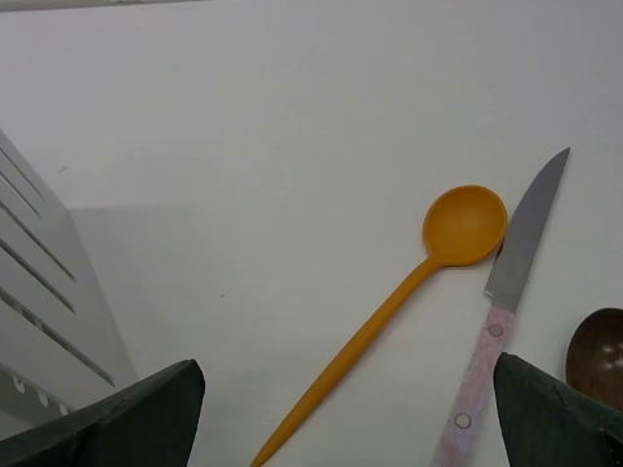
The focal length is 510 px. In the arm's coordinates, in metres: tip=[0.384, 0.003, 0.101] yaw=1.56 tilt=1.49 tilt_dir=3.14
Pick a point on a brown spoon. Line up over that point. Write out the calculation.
Brown spoon: at (606, 356)
Spot straight below the gripper: (368, 457)
Error right in the image ≈ 0.101 m
Error up in the image ≈ 0.033 m
Image right, in the arm's axes = (cos(yaw), sin(yaw)) = (cos(1.56), sin(1.56)) = (0.011, 1.000)
Image up, in the arm's axes = (-sin(yaw), cos(yaw)) = (-1.000, 0.011)
Move = error right × image right + error up × image up = 0.101 × (0.011, 1.000) + 0.033 × (-1.000, 0.011) = (-0.032, 0.101) m
Target = tip + move = (0.384, 0.003) + (-0.032, 0.101) = (0.352, 0.104) m
Length of the move = √((-0.032)² + 0.101²) = 0.106 m
Lined up already (within 0.02 m)? 0.106 ≥ 0.02, so no
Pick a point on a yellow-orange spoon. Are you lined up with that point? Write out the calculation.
Yellow-orange spoon: at (382, 320)
Spot straight below the gripper: (368, 457)
Error right in the image ≈ 0.007 m
Error up in the image ≈ 0.062 m
Image right, in the arm's axes = (cos(yaw), sin(yaw)) = (cos(1.56), sin(1.56)) = (0.011, 1.000)
Image up, in the arm's axes = (-sin(yaw), cos(yaw)) = (-1.000, 0.011)
Move = error right × image right + error up × image up = 0.007 × (0.011, 1.000) + 0.062 × (-1.000, 0.011) = (-0.062, 0.008) m
Target = tip + move = (0.384, 0.003) + (-0.062, 0.008) = (0.322, 0.011) m
Length of the move = √((-0.062)² + 0.008²) = 0.063 m
Lined up (within 0.02 m)? 0.063 ≥ 0.02, so no
